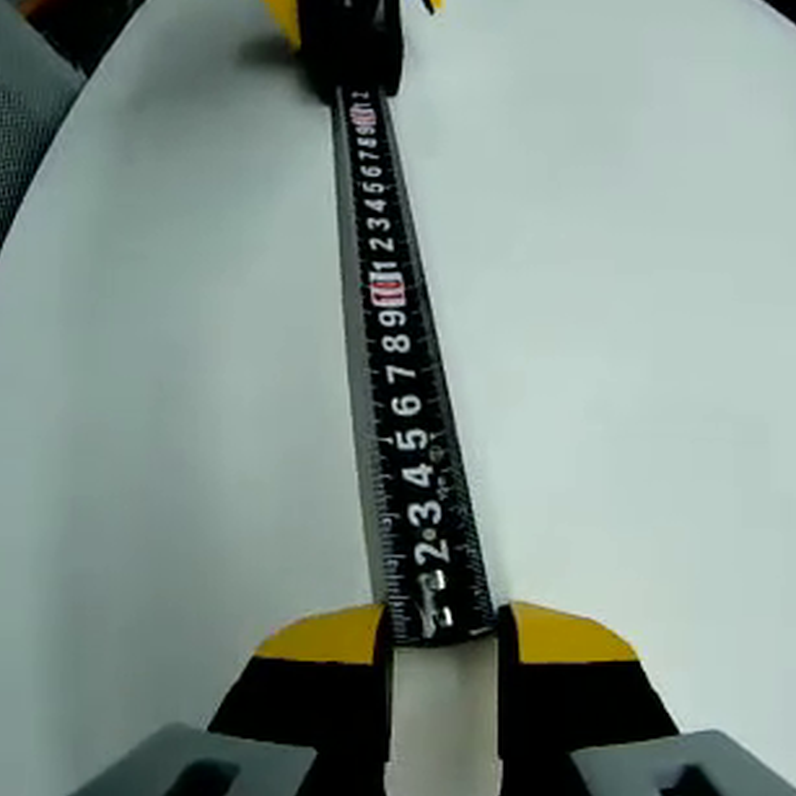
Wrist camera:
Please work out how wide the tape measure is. Roughly 26 mm
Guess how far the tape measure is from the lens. Roughly 121 mm
